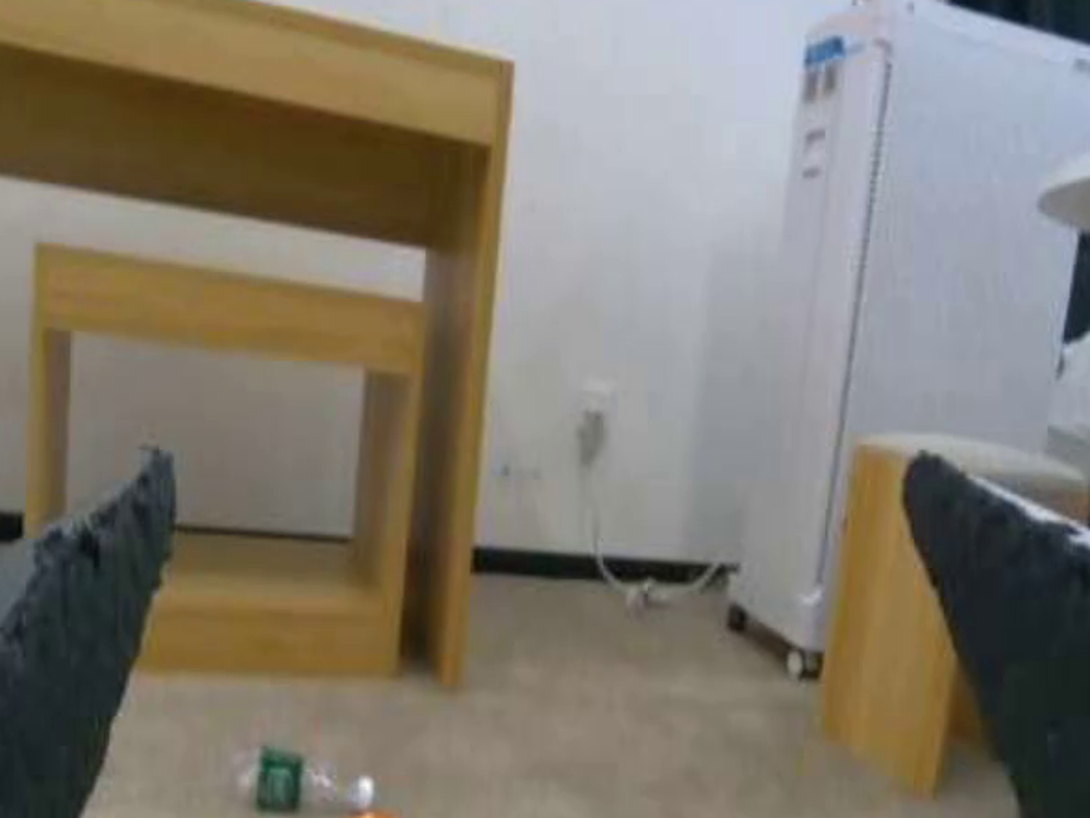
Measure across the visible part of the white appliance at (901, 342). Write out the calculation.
Real span ≈ 59.6 cm
Edge pixels: (766, 318), (1056, 370)
Apparent span = √((1056 − 766)² + (370 − 318)²) = 295 px
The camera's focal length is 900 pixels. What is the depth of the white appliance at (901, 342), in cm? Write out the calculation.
Distance from the camera = focal length × real span / apparent span = 900 × 59.6 / 295 = 181.8 cm
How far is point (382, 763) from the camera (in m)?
1.240
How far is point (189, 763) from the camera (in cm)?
115.9
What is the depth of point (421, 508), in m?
1.648
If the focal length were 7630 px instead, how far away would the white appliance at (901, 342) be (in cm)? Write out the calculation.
Distance from the camera = focal length × real span / apparent span = 7630 × 59.6 / 295 = 1541.5 cm
